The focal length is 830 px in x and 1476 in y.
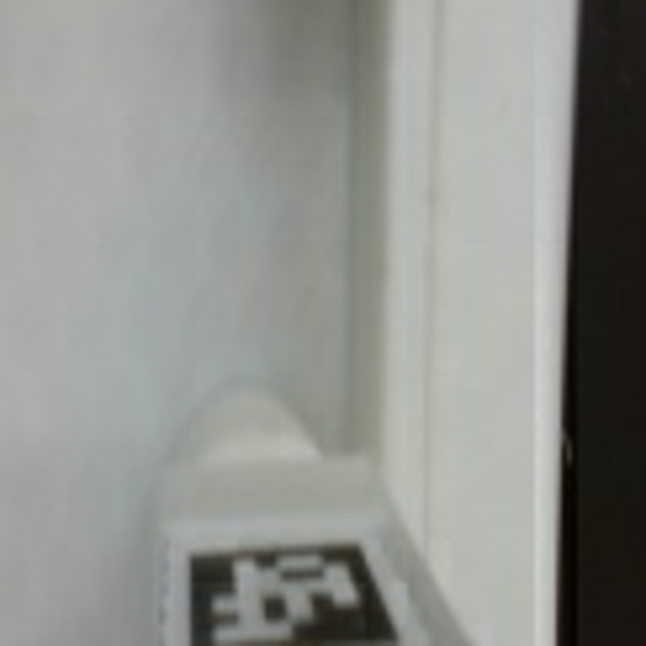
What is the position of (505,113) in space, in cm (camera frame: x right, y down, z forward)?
(2.7, -1.7, 12.9)

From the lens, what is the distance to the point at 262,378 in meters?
0.150

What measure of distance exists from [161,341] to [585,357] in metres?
0.079

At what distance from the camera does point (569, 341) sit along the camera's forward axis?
0.528 ft

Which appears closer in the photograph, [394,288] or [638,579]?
[394,288]

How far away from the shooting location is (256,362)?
150mm

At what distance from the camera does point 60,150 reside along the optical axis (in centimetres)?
14.3

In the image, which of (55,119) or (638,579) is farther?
(638,579)

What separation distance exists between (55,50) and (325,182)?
49 mm

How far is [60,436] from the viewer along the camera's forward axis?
0.475 feet

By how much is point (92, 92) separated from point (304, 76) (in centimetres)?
3.7

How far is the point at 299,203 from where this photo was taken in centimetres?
15.0

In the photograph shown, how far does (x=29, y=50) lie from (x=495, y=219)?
0.079m

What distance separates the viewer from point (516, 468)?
0.132 m

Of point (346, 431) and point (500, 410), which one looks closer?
point (500, 410)

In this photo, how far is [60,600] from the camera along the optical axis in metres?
0.146

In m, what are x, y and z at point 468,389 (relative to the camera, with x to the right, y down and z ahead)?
(0.022, 0.006, 0.130)

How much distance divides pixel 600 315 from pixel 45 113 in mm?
103

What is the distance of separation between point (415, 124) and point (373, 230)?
12 millimetres

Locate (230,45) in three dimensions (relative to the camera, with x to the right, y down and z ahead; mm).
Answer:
(-16, -27, 147)

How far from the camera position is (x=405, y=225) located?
12.7 centimetres
